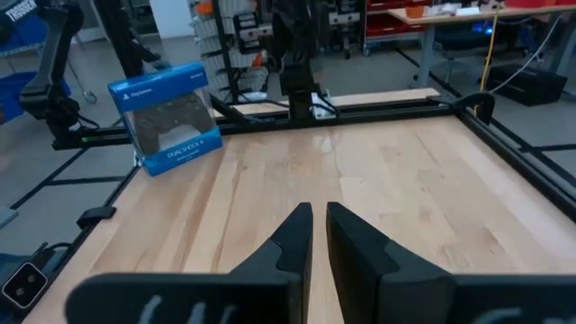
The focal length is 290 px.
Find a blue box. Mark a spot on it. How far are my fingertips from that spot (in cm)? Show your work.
Where the fingertips would meet: at (316, 212), depth ≈ 10.9 cm
Blue box: at (160, 98), depth ≈ 53.7 cm
Ahead = object depth - fingertip depth = 53.7 - 10.9 = 42.8 cm
Right of the fingertips ≈ -24.8 cm
Down from the fingertips ≈ -13.9 cm
Straight-line distance = √(ahead² + right² + down²) = √(42.8² + (-24.8)² + (-13.9)²) = 51.4 cm
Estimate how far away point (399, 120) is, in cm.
67.8
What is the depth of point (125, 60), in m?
0.59
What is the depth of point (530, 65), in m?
2.78
